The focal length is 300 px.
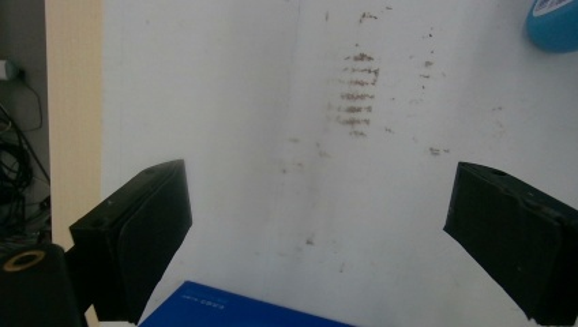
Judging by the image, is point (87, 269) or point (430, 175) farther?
point (430, 175)

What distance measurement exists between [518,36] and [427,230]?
177mm

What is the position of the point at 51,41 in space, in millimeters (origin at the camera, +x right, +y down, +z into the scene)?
(-276, -142, 341)

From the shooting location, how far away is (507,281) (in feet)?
0.237

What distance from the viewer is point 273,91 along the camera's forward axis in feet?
0.914

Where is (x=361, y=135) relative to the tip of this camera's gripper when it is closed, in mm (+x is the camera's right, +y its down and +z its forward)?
(56, -33, 156)

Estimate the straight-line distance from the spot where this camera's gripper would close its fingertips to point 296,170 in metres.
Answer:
0.174

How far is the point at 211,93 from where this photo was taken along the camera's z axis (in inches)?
11.45

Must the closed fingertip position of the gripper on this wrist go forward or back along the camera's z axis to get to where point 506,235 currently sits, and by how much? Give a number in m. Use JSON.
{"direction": "back", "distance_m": 0.042}

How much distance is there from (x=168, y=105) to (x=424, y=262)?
0.969 ft

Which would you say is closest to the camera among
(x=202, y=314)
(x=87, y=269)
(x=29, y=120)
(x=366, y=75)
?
(x=87, y=269)

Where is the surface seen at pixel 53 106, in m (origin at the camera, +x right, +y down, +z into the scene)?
(-0.285, -0.069, 0.355)

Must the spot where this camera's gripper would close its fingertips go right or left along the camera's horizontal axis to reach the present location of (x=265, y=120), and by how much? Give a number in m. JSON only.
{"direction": "left", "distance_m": 0.033}

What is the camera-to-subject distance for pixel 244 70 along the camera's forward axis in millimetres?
281

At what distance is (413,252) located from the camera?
10.97 inches

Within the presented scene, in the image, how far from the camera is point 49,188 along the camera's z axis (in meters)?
1.227

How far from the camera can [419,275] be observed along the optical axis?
0.282 meters

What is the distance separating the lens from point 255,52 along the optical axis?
27.6 centimetres

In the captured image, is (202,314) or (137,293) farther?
(202,314)

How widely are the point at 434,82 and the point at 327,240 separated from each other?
0.173m

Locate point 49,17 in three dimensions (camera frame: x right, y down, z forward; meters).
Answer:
(-0.274, -0.168, 0.336)

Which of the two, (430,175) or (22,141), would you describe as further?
(22,141)

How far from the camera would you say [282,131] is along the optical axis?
283 mm

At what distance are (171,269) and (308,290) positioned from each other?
0.517 ft

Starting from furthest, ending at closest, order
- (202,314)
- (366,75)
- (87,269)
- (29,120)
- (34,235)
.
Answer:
(34,235)
(29,120)
(202,314)
(366,75)
(87,269)

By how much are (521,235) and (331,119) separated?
0.698 ft

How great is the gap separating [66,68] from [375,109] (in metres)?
0.350
